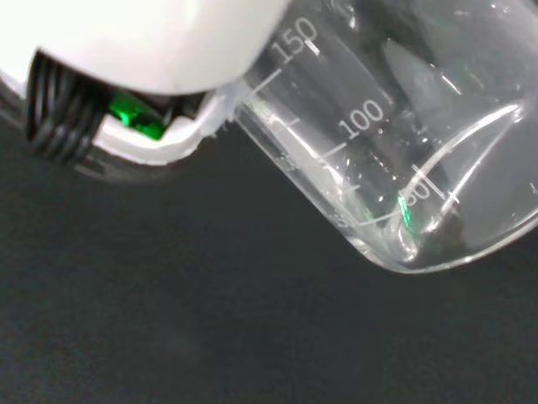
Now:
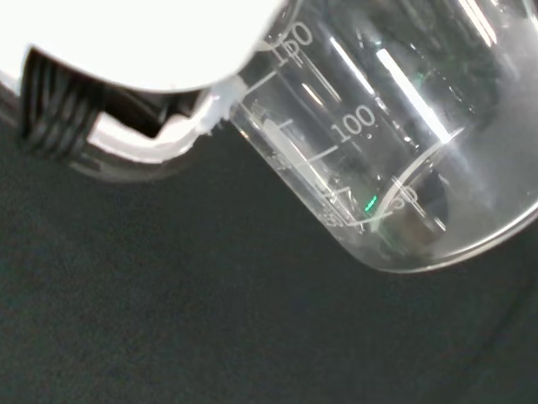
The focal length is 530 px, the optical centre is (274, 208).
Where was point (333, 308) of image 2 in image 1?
[381, 341]
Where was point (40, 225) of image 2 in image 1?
[50, 284]
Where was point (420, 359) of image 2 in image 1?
[504, 393]
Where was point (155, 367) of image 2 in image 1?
out of view
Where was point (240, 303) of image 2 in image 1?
[270, 345]
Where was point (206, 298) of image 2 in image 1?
[230, 343]
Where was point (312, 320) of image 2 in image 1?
[358, 358]
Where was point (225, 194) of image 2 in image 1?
[235, 229]
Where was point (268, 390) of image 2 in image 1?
out of view
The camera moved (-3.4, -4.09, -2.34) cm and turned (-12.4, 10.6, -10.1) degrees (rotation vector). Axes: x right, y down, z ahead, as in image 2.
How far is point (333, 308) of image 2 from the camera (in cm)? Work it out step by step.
Same point in image 1: (381, 341)
Lens distortion: small
Without the rotation = (381, 341) rotated by (12.4, -10.6, 10.1) degrees = (266, 230)
Shift in y = 230 - 308 = -78 px
Pixels from centre = 230 - 208 = 22 px
Depth = (focal length * move down - pixels from centre * move ahead) / shift = (530 * (-4.09) - 22 * (-2.34)) / (-78) = (-2167.7 - (-51.48)) / (-78) = -2116.22 / (-78) = 27.1 cm
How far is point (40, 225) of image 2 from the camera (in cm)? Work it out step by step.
Same point in image 1: (50, 284)
Lens distortion: small
Without the rotation = (50, 284) rotated by (12.4, -10.6, 10.1) degrees = (-78, 117)
Shift in x = -78 - 40 = -118 px
Pixels from centre = -78 - 274 = -352 px
Depth = (focal length * move right - pixels from centre * move ahead) / shift = (530 * (-3.4) - (-352) * (-2.34)) / (-118) = (-1802 - 823.68) / (-118) = -2625.68 / (-118) = 22.3 cm
